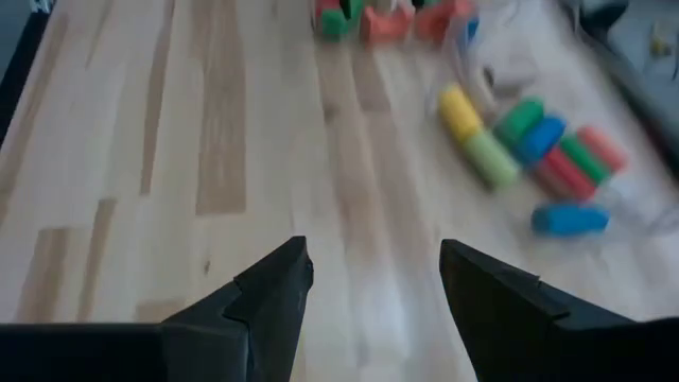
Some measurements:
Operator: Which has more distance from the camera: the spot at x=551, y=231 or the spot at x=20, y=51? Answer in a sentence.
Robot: As for the spot at x=20, y=51 and the spot at x=551, y=231, the farther away is the spot at x=20, y=51.
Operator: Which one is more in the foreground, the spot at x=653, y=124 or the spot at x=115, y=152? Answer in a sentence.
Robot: Of the spot at x=653, y=124 and the spot at x=115, y=152, the shallower in depth is the spot at x=115, y=152.
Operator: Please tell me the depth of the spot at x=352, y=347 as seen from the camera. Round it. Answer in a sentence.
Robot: The z-distance from the camera to the spot at x=352, y=347 is 28 centimeters.
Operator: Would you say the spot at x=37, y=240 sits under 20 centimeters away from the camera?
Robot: no
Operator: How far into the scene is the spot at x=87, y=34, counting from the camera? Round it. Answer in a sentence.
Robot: The image puts the spot at x=87, y=34 at a depth of 41 centimeters.
